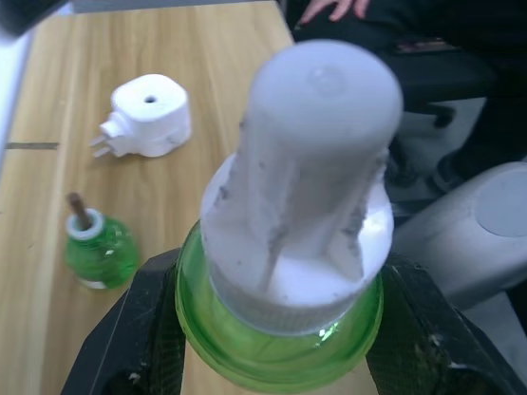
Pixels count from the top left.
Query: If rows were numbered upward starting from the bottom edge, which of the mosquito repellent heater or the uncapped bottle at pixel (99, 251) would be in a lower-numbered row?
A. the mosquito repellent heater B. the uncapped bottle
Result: B
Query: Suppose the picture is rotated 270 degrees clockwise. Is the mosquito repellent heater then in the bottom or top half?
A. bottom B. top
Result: A
